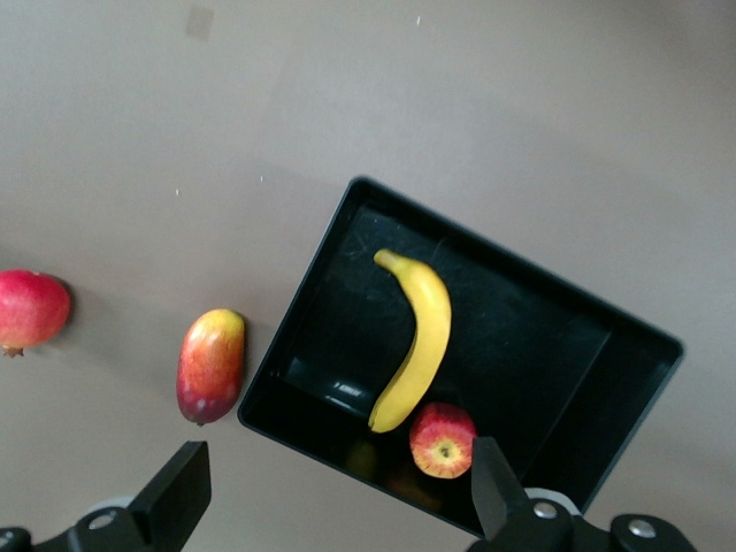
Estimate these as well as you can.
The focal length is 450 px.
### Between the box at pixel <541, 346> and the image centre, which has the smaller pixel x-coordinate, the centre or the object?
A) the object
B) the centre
B) the centre

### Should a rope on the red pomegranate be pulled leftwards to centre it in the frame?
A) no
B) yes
A) no

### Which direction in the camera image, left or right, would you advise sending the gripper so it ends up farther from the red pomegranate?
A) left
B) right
B) right

